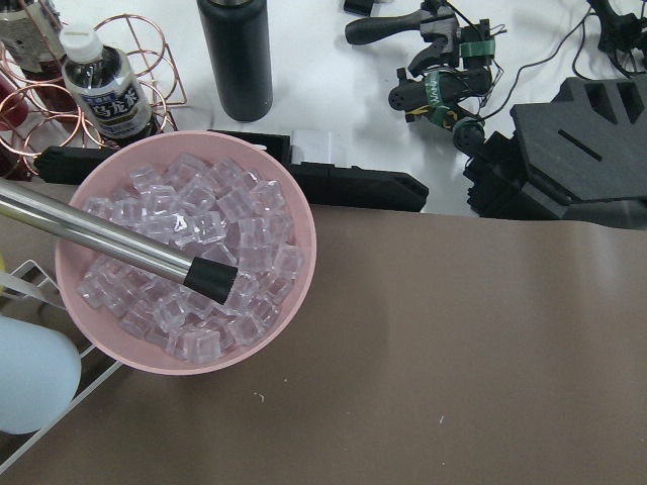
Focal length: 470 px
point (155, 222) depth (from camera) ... 38.5 centimeters
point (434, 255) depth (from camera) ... 48.9 centimeters
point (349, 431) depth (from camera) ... 43.1 centimeters
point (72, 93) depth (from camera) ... 44.0 centimeters
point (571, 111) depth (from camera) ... 53.7 centimeters
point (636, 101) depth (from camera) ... 56.6 centimeters
